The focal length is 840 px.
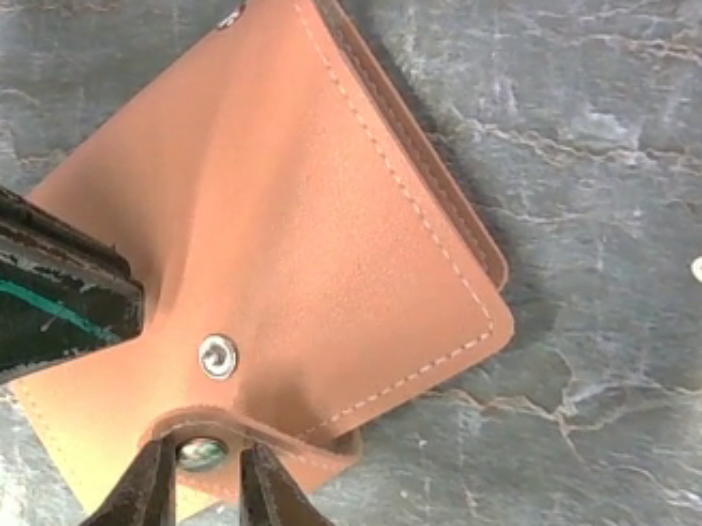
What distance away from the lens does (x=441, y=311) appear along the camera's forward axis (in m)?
0.15

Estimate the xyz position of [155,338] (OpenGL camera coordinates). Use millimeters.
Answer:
(-40, -16, -170)

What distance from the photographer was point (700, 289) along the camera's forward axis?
152 millimetres

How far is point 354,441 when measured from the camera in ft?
0.55

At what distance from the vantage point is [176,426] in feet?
0.48

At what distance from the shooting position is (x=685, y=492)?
154mm

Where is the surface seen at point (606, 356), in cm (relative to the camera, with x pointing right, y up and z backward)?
(4.5, -1.7, -15.7)

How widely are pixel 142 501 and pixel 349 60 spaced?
0.09 m

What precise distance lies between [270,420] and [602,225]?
6.9cm

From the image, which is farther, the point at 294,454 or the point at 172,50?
the point at 172,50

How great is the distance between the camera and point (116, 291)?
153 mm

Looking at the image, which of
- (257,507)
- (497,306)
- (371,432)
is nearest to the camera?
(257,507)

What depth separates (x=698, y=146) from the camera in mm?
150

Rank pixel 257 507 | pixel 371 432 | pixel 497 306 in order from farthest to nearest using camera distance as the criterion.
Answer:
pixel 371 432, pixel 497 306, pixel 257 507

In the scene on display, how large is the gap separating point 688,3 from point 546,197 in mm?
36

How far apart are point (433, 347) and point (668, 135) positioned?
5.2 centimetres

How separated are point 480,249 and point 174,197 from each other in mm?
59

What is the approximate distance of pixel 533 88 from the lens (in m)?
0.16

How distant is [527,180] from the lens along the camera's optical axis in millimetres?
159

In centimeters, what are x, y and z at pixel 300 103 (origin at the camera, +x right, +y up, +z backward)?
(-0.9, 2.8, -15.4)

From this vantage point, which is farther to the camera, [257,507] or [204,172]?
[204,172]

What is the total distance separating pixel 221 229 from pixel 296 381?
0.107 ft
